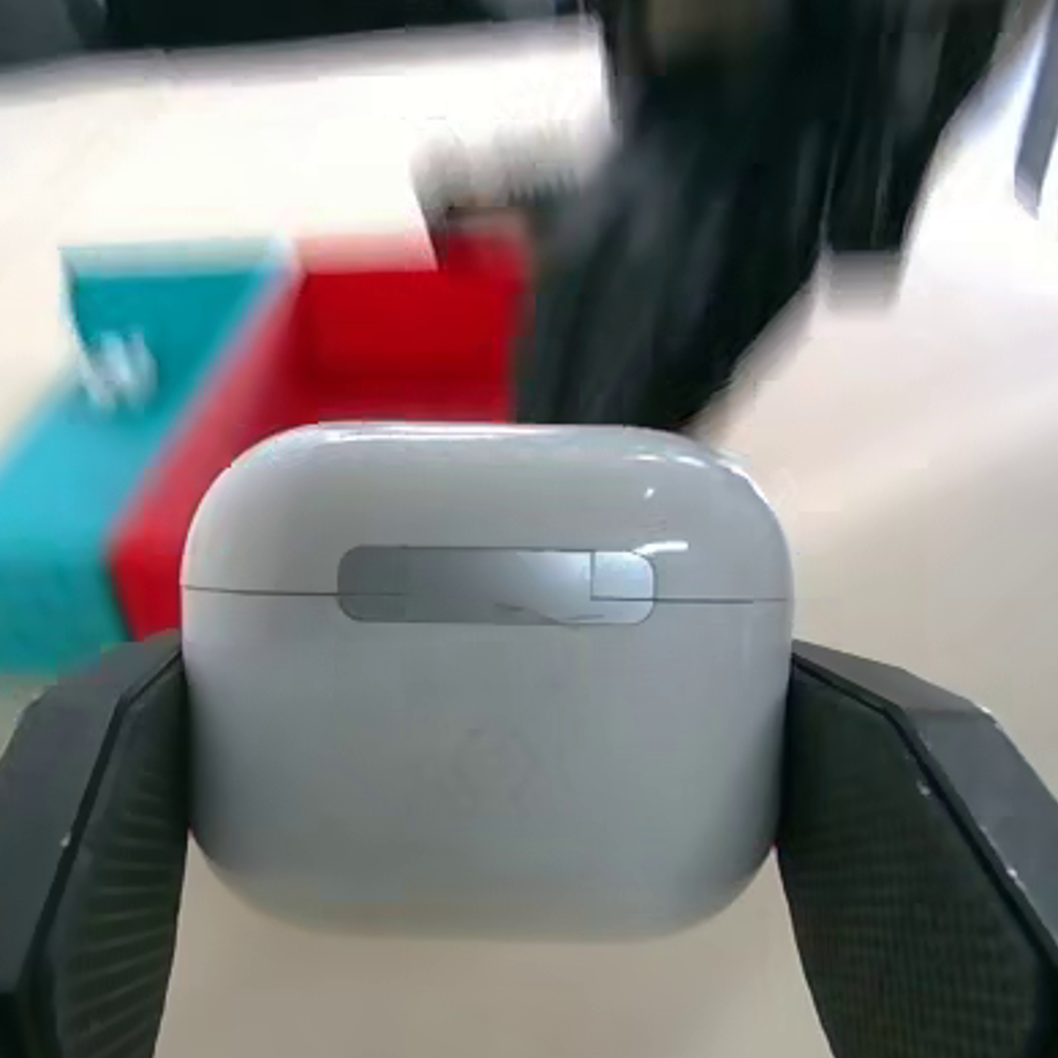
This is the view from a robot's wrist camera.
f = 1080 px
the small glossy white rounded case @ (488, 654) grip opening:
5.1 centimetres
